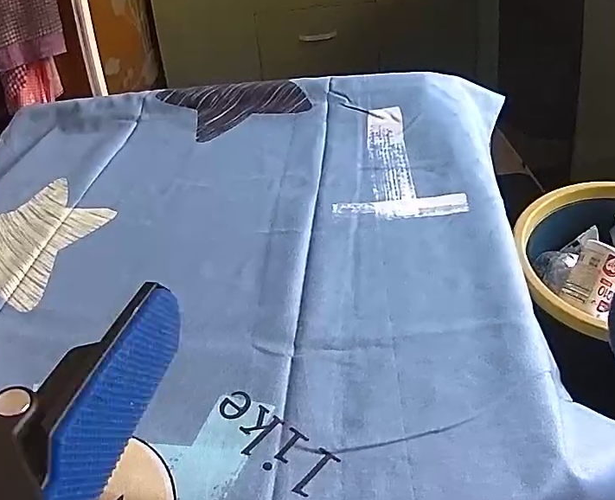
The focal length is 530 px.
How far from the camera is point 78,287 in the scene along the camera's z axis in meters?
0.430

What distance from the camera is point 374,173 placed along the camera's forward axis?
0.511 meters

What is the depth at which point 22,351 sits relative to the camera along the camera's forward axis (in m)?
0.374

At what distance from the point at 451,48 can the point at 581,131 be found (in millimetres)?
924

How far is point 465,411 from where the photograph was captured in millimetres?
294

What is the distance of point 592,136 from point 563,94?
179 mm

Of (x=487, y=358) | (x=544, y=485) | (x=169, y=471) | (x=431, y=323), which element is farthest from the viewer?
(x=431, y=323)

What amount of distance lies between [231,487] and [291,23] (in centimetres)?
189.0

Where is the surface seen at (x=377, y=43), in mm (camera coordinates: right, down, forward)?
(262, -792, 1934)

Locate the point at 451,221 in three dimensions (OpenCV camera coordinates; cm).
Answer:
(12.0, -2.2, 43.7)

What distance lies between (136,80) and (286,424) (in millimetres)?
1744

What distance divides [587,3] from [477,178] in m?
0.840

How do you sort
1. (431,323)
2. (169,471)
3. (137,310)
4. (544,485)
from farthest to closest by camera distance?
(431,323)
(169,471)
(544,485)
(137,310)

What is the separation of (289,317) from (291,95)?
36.9 centimetres

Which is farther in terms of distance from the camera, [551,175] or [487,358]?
[551,175]

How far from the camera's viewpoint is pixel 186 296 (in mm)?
408

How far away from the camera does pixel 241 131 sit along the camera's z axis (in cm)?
62.5

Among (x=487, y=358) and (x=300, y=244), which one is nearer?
(x=487, y=358)

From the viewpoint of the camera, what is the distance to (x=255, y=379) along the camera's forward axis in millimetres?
337

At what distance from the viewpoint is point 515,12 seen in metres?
1.452

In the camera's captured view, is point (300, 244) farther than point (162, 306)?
Yes

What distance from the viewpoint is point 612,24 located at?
2.950 feet

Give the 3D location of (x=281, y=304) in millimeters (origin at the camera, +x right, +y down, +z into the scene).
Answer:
(-19, 40, 389)
